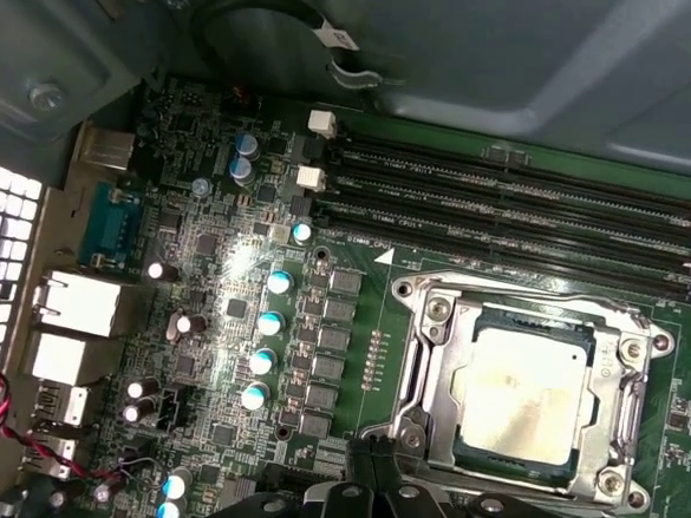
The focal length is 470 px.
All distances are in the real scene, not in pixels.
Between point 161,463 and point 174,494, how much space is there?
0.046 feet

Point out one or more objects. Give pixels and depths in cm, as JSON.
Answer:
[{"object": "silvery cpu cover", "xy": [428, 368], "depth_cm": 16.4}, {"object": "green motherboard", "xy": [229, 268], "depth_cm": 17.3}]

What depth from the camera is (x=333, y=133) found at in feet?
0.536

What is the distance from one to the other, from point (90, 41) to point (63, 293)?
77mm

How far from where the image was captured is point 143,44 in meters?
0.127

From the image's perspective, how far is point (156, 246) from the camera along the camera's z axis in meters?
0.174

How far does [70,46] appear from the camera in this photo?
4.13 inches

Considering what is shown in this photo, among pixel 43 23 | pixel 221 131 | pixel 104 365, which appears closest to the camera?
pixel 43 23

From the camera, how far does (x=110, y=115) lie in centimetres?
16.0

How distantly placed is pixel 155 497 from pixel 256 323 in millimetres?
73

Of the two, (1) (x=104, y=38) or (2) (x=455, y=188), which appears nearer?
(1) (x=104, y=38)

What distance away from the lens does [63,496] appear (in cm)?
15.5

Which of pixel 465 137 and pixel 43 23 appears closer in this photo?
pixel 43 23

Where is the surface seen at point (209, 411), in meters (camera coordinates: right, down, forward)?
(-0.050, 0.056, 0.169)

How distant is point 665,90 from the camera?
129 millimetres

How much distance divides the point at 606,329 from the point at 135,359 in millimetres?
169

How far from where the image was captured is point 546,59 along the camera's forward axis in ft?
0.425

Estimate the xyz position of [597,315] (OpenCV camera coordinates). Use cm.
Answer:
(9.0, 2.0, 16.8)
